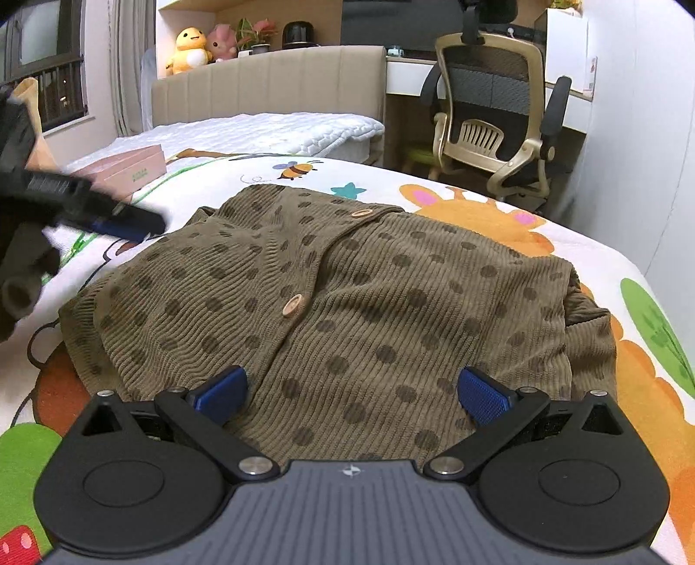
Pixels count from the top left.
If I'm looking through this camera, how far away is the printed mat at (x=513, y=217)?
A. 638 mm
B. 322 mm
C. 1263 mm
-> B. 322 mm
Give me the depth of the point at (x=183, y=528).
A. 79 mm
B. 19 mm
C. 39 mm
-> C. 39 mm
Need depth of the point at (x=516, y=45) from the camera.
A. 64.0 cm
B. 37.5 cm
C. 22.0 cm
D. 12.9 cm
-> A. 64.0 cm
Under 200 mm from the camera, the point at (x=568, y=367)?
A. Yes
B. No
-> A. Yes
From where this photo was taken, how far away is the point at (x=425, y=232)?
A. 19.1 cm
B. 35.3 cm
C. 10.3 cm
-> A. 19.1 cm
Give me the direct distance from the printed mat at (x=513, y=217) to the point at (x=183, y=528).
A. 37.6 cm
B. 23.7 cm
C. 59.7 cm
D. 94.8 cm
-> A. 37.6 cm
